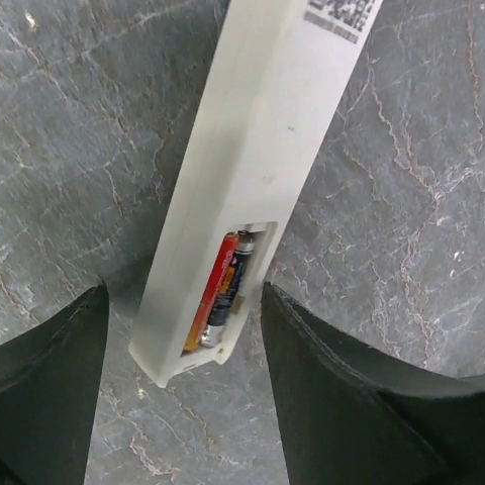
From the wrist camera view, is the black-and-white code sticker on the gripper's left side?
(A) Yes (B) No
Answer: (B)
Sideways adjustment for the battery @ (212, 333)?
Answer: right: 0.4 in
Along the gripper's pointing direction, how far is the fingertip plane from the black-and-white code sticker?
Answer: 0.8 in
